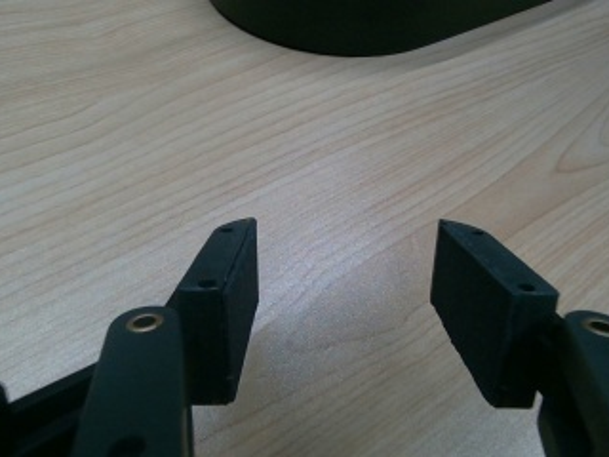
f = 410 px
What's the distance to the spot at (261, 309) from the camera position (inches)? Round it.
I'd estimate 5 in.
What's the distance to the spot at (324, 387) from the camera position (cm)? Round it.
Roughly 11 cm from the viewpoint.
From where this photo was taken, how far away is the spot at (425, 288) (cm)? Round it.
It's about 13 cm away.
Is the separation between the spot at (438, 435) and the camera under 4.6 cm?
nope
